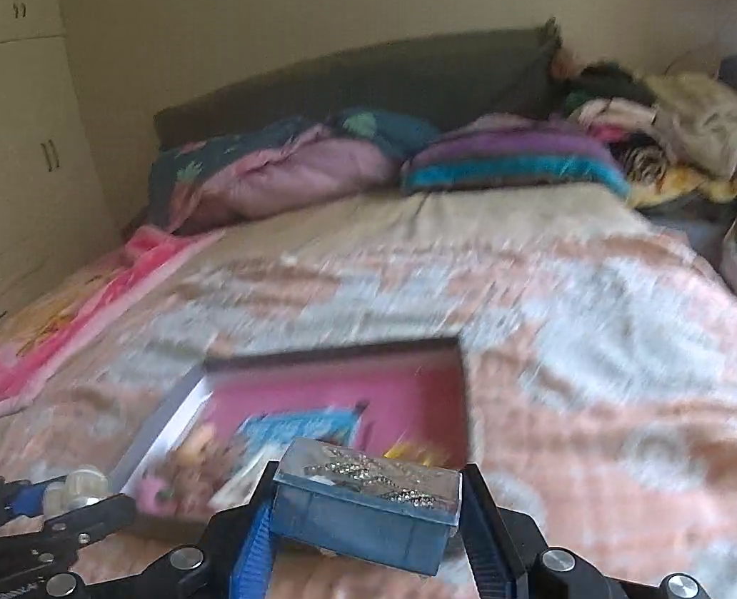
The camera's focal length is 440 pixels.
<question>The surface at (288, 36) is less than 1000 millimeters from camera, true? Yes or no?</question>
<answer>no</answer>
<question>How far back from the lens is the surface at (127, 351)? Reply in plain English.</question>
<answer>It's roughly 659 millimeters from the lens.</answer>
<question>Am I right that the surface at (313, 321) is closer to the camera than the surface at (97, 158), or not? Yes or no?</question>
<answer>yes</answer>
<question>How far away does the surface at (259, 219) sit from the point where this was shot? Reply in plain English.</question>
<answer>Depth: 1453 millimeters.</answer>
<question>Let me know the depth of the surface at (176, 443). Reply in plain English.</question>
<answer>That's 408 millimeters.</answer>
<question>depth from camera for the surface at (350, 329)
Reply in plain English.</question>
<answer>It's about 559 millimeters away.</answer>
